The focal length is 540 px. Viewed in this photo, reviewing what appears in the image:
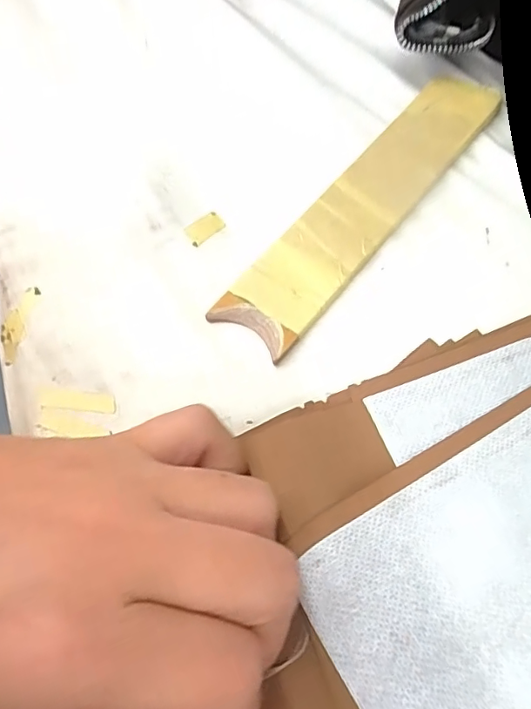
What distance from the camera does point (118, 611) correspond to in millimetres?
114

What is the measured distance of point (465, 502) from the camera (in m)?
0.167

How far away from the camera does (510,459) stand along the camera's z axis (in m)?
0.175

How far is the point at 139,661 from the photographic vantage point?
0.111 m

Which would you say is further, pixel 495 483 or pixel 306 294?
pixel 306 294

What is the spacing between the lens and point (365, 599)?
14.7 cm

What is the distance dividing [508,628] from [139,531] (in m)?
0.105

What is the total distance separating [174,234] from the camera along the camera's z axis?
22.4 centimetres

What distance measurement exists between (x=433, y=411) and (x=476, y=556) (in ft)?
0.156

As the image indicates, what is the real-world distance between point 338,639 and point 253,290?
12.3cm

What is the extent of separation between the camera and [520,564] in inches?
6.20

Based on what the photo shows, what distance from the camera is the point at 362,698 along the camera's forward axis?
0.447 ft

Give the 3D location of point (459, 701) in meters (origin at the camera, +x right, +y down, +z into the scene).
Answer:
(0.049, 0.089, 0.137)

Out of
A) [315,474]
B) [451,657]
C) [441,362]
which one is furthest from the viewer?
[441,362]

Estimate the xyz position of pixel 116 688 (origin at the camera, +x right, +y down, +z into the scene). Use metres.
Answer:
(-0.031, 0.068, 0.110)

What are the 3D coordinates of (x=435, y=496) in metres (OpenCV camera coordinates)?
(0.053, 0.044, 0.167)

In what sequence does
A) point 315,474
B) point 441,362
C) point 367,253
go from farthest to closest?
point 367,253
point 441,362
point 315,474

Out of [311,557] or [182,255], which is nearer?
[311,557]

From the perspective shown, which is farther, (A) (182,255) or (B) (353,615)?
(A) (182,255)

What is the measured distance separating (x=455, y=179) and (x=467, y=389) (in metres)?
0.102

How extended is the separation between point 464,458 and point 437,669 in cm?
6.3

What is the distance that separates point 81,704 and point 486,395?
0.149 meters

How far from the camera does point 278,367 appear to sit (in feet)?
0.643
